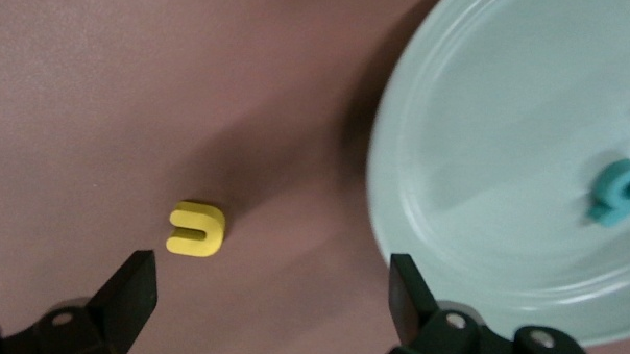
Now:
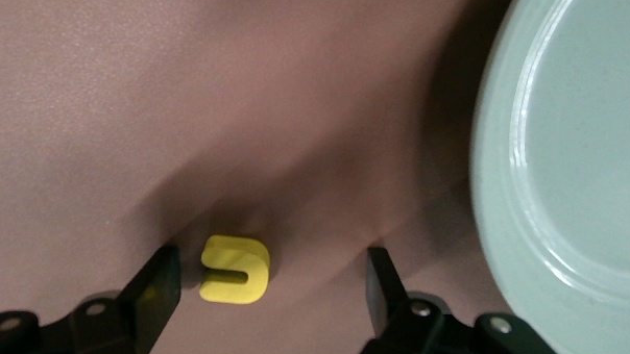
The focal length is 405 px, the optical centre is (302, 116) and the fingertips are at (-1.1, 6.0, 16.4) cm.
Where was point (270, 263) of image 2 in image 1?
[225, 225]
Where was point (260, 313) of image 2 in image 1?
[213, 265]
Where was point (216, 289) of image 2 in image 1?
[179, 244]
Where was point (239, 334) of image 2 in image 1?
[195, 282]
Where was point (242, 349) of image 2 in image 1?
[197, 294]
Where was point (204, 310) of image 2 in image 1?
[169, 260]
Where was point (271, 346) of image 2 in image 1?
[221, 293]
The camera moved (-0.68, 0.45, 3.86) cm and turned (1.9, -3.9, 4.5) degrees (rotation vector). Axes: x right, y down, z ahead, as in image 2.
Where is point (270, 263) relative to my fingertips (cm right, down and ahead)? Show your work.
Match in image 1: (225, 225)
Lens distortion: small
Without the rotation = (225, 225) rotated by (-1.9, 3.9, -4.5) degrees = (262, 243)
Disparity in y = 243 - 263 = -20 px
Pixels from centre = 243 - 116 = 127 px
Depth = (focal length * move down - pixels from centre * move ahead) / disparity = (405 * 0.45 - 127 * 3.86) / (-20) = (182.25 - 490.22) / (-20) = -307.97 / (-20) = 15.4 cm
Right of the camera = (x - centre x) * depth / focal length = (270 - 302) * 15.4 / 405 = -1.2 cm
Down from the camera = (y - centre y) * depth / focal length = (263 - 116) * 15.4 / 405 = 5.6 cm
From the fingertips = (right, down, depth) - fingertips = (-1.2, 5.6, 15.4) - (-1.1, 6.0, 16.4) = (-0.1, -0.4, -1.0) cm
Between the fingers? yes
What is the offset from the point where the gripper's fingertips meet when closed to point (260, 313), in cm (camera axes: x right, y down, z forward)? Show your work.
Match in image 1: (213, 265)
Lens distortion: small
Without the rotation = (213, 265) rotated by (-1.9, 3.9, -4.5) degrees = (253, 284)
Disparity in y = 284 - 313 = -29 px
Pixels from centre = 284 - 116 = 168 px
Depth = (focal length * move down - pixels from centre * move ahead) / disparity = (405 * 0.45 - 168 * 3.86) / (-29) = (182.25 - 648.48) / (-29) = -466.23 / (-29) = 16.1 cm
Right of the camera = (x - centre x) * depth / focal length = (260 - 302) * 16.1 / 405 = -1.7 cm
Down from the camera = (y - centre y) * depth / focal length = (313 - 116) * 16.1 / 405 = 7.8 cm
From the fingertips = (right, down, depth) - fingertips = (-1.7, 7.8, 16.1) - (-1.1, 6.0, 16.4) = (-0.6, 1.8, -0.3) cm
Between the fingers? no
